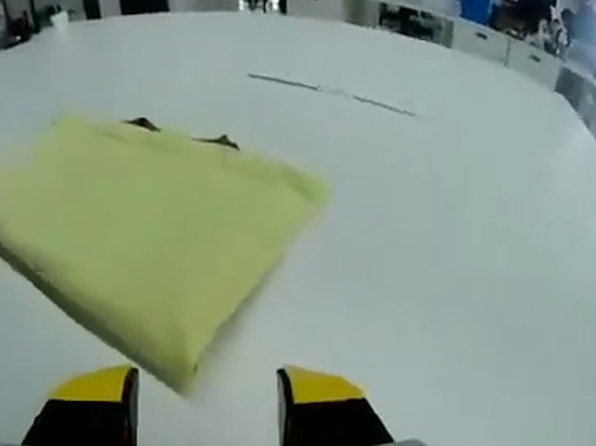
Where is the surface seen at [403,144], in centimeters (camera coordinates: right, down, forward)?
(12.8, -9.0, 38.3)

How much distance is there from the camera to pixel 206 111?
1.357ft

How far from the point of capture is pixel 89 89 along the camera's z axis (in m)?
0.49

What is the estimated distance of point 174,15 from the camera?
1.03 metres

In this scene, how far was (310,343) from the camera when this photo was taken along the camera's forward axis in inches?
7.84

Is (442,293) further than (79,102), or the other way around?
(79,102)

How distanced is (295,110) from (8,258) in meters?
0.37

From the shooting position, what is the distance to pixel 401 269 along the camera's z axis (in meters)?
0.25

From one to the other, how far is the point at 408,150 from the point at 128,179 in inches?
11.90

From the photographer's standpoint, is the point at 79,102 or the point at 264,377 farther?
the point at 79,102

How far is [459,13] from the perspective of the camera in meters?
1.84

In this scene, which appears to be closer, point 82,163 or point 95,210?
point 95,210

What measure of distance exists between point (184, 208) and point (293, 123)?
193 millimetres

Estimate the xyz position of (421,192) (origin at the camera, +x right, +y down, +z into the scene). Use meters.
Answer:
(0.122, -0.029, 0.319)

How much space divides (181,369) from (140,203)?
0.512ft

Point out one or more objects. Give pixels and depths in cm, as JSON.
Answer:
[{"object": "small dark strip", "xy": [224, 140], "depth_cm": 34.1}]

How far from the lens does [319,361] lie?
19.1 centimetres

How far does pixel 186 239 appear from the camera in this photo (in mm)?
244
